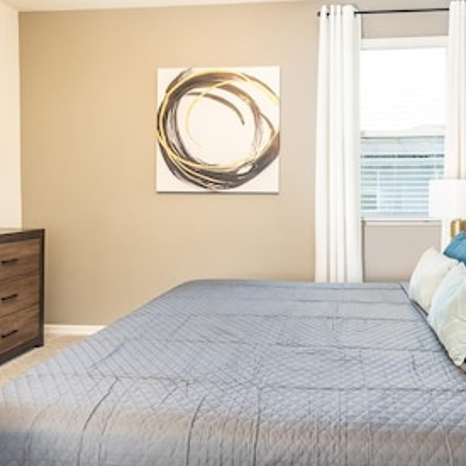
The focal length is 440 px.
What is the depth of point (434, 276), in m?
2.07
